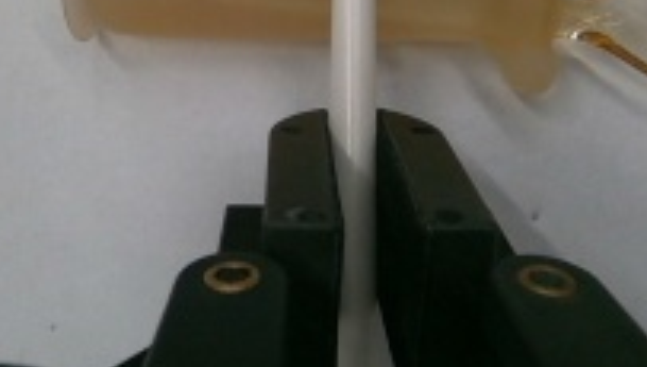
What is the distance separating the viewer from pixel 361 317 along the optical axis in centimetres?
9.1

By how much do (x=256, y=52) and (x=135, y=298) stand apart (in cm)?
4.5

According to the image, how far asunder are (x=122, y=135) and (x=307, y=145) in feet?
0.131

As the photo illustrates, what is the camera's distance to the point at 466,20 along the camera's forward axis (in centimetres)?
11.0

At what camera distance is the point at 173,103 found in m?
0.115

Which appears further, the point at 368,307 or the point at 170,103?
the point at 170,103

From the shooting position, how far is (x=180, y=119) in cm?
11.5

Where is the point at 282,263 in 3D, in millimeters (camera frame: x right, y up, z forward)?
(-5, -9, 77)

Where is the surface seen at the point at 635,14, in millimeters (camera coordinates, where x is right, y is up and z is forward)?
(53, 29, 118)

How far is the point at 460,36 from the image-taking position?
111 millimetres

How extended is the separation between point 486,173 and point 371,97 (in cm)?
2.9

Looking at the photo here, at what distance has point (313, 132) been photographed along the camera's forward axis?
0.304ft

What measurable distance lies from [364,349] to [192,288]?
0.029m

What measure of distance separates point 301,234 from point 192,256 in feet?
0.129

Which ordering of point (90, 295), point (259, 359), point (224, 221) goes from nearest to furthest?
point (259, 359) < point (224, 221) < point (90, 295)

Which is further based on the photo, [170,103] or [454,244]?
[170,103]

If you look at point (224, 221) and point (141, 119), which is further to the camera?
point (141, 119)

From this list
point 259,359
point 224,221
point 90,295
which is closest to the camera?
point 259,359

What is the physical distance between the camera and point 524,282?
0.072 m

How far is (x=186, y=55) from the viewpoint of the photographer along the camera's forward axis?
0.384 feet

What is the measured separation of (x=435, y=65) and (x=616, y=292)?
0.045 metres

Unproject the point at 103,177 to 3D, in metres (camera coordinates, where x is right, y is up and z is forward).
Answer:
(-0.036, 0.001, 0.113)

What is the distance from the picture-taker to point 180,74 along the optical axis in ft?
0.382
